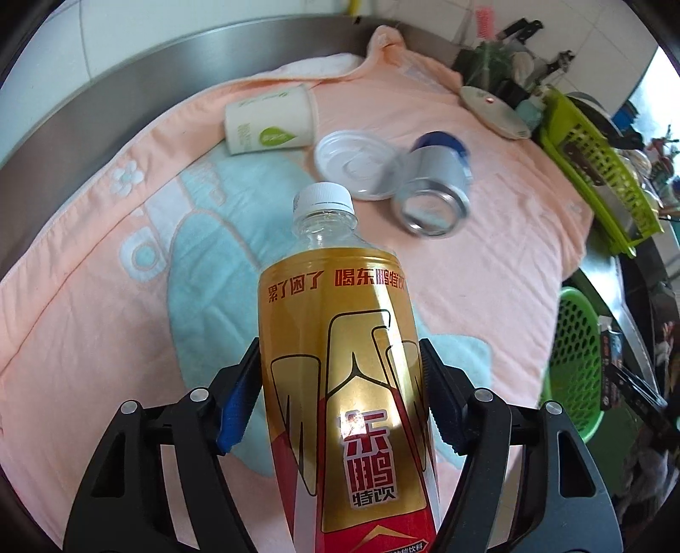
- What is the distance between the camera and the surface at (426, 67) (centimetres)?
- 43.3 centimetres.
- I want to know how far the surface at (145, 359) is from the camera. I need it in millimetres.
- It's 138 millimetres away.
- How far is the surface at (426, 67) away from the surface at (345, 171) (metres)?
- My estimate is 0.451 metres.
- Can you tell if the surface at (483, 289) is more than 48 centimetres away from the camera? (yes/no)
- no
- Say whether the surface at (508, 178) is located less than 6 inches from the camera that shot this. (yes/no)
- no
